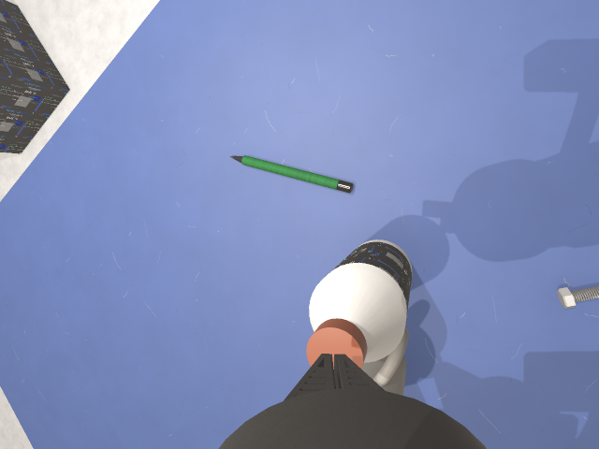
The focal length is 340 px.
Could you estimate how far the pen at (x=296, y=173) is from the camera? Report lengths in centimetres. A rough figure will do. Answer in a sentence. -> The pen at (x=296, y=173) appears at a camera distance of 36 centimetres.
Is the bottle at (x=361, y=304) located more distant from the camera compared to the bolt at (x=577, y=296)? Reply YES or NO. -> NO
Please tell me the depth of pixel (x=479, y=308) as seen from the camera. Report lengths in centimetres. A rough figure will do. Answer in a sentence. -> The camera sees pixel (x=479, y=308) at a depth of 32 centimetres.
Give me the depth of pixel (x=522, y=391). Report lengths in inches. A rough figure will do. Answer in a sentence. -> From where the picture was taken, pixel (x=522, y=391) is about 13 inches away.
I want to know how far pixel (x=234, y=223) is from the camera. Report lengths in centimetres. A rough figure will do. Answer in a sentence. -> The distance from the camera to pixel (x=234, y=223) is 41 centimetres.
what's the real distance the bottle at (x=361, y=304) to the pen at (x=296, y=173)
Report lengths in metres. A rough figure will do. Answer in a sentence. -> The direct distance between the bottle at (x=361, y=304) and the pen at (x=296, y=173) works out to 0.19 metres.
